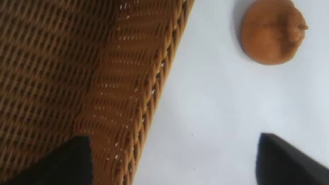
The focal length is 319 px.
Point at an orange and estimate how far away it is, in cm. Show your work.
Location: (271, 29)
Edge pixels: (244, 14), (300, 46)
Size in the image = √((300 - 244)² + (46 - 14)²) = 64 px
Actual size ≈ 8.0 cm
Distance = focal length · actual size / size in the image = 319 · 8.0 / 64 = 39.9 cm
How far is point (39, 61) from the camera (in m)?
0.282
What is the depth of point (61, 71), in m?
0.292
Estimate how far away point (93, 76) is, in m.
0.305
